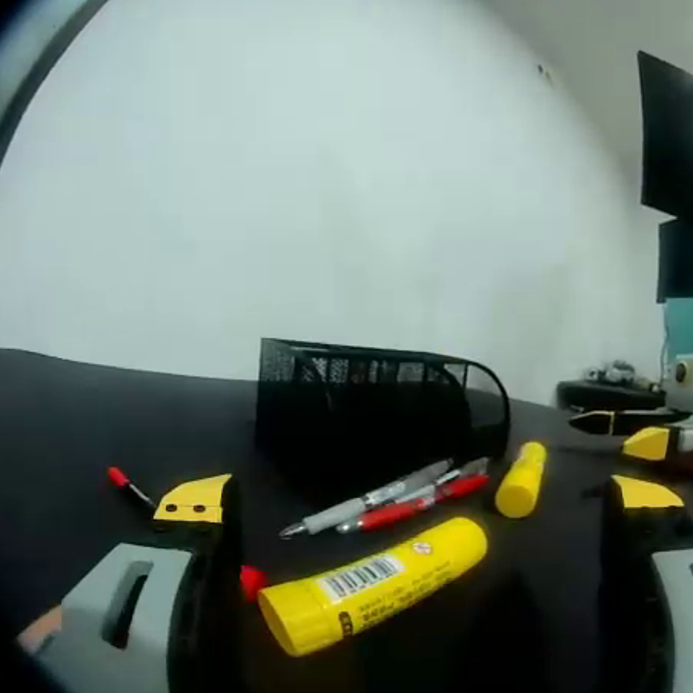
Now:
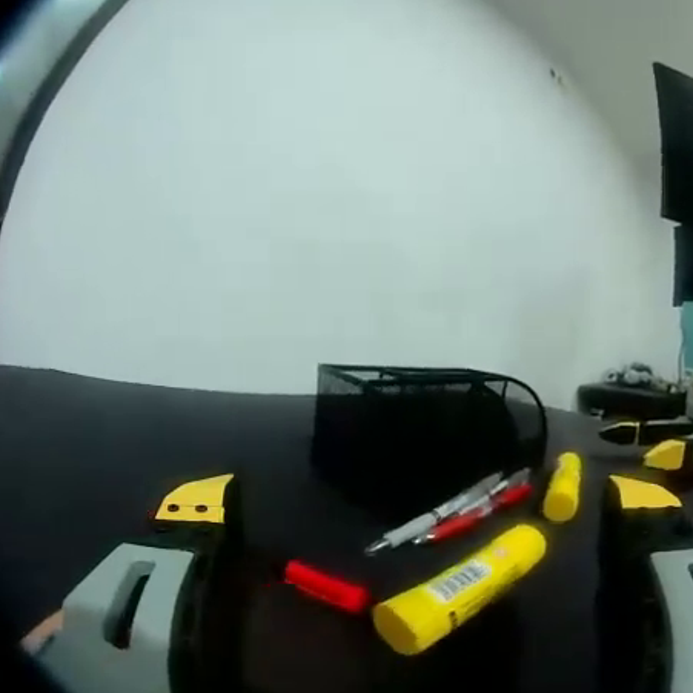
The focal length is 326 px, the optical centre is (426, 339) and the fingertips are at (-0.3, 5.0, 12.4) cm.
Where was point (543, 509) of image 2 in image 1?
[495, 502]
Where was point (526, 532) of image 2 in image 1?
[462, 526]
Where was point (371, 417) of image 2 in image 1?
[313, 396]
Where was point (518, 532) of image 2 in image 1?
[452, 526]
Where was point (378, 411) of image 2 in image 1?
[321, 389]
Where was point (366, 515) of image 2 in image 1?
[302, 501]
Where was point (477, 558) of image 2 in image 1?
[390, 552]
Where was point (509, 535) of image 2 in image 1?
[440, 529]
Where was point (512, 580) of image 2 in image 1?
[441, 578]
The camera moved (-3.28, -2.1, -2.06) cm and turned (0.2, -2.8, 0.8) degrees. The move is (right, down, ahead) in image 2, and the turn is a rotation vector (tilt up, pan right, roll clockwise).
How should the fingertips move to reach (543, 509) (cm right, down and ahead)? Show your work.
Match in image 1: (495, 502)
Lens distortion: too large to triangulate
Depth by eye ≈ 22.4 cm
Right of the camera ≈ 9.4 cm
Down from the camera ≈ 13.6 cm
Offset = (right, down, depth) - fingertips = (9.4, 13.6, 22.4) - (-0.3, 5.0, 12.4) = (9.7, 8.6, 10.0) cm
Between the fingers? no
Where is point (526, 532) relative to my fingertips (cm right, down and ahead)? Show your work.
Match in image 1: (462, 526)
Lens distortion: too large to triangulate
Depth by eye ≈ 16.2 cm
Right of the camera ≈ 5.9 cm
Down from the camera ≈ 11.4 cm
Offset = (right, down, depth) - fingertips = (5.9, 11.4, 16.2) - (-0.3, 5.0, 12.4) = (6.2, 6.4, 3.8) cm
Between the fingers? no
